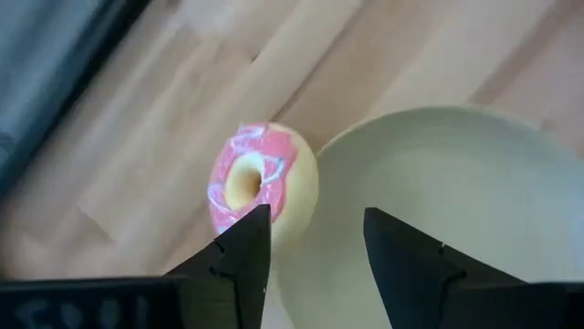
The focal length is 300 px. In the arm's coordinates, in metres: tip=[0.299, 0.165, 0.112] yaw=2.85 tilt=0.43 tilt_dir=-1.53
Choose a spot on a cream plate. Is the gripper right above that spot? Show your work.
Cream plate: pixel (438, 183)
Going straight down, the gripper lands at: (330, 204)
Gap right in the picture ≈ 0.071 m
Gap up in the picture ≈ 0.013 m
Picture right, in the arm's axes = (cos(yaw), sin(yaw)) = (cos(2.85), sin(2.85)) = (-0.958, 0.287)
Picture up, in the arm's axes = (-sin(yaw), cos(yaw)) = (-0.287, -0.958)
Move = gap right × picture right + gap up × picture up = 0.071 × (-0.958, 0.287) + 0.013 × (-0.287, -0.958) = (-0.072, 0.008) m
New position = tip + move = (0.299, 0.165) + (-0.072, 0.008) = (0.227, 0.173) m
Distance to move = √((-0.072)² + 0.008²) = 0.072 m
Lined up (within 0.02 m)? 0.072 ≥ 0.02, so no
